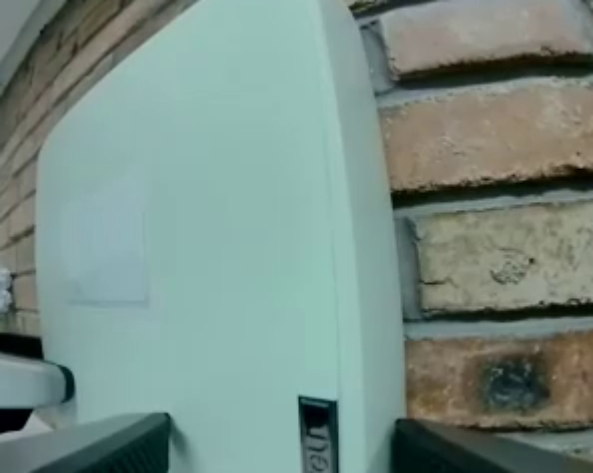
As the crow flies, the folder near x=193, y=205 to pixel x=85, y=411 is 11.9 centimetres.
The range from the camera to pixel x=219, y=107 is 9.2 centimetres.
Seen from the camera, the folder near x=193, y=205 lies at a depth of 9.2 centimetres.
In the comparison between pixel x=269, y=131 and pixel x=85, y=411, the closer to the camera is pixel x=269, y=131.
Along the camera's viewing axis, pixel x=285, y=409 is 6.7 centimetres out.
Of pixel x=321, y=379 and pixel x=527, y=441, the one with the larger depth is pixel x=527, y=441.
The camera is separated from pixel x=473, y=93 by 13.5 centimetres.
